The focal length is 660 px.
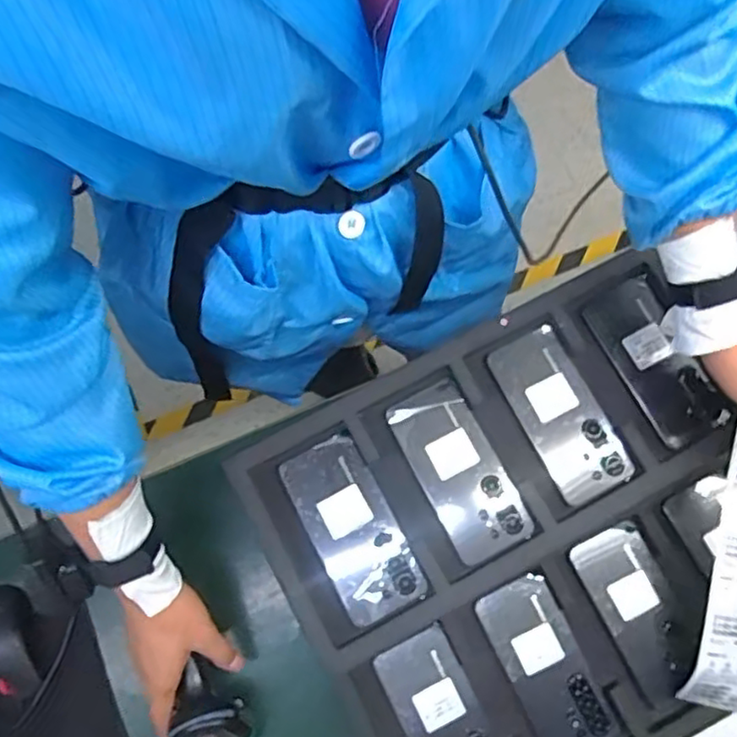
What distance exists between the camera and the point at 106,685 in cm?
65.4

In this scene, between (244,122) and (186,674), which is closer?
(244,122)

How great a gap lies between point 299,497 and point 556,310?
0.312 m

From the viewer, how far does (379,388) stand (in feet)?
2.090

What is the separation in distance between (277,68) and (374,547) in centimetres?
43.3

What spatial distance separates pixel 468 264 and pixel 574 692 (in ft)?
1.434

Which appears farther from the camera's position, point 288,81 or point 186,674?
point 186,674

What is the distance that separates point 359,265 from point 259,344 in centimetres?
13.7

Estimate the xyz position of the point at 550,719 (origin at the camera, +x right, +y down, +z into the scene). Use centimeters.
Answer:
(17.5, 33.7, 60.7)

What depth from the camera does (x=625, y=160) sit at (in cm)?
51.8

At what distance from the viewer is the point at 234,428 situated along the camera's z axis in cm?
142.7

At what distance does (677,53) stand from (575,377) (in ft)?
0.976

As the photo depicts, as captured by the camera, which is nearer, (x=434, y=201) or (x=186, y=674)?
(x=434, y=201)

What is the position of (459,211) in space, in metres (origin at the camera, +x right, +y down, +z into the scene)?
(0.078, -0.132, 0.558)

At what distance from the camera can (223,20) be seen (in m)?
0.261

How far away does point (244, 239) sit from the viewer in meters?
0.505

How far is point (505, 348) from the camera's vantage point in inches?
25.47

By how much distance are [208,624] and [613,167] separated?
52.3 centimetres

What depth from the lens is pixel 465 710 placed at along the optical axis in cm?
61.6

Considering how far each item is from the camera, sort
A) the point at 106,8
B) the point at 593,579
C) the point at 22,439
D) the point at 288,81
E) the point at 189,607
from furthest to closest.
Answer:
1. the point at 593,579
2. the point at 189,607
3. the point at 22,439
4. the point at 288,81
5. the point at 106,8

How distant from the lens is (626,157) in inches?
20.36

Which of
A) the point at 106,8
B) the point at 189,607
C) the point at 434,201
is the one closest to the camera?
the point at 106,8

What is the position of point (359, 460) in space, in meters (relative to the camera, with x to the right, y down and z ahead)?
(-0.008, 0.088, 0.620)
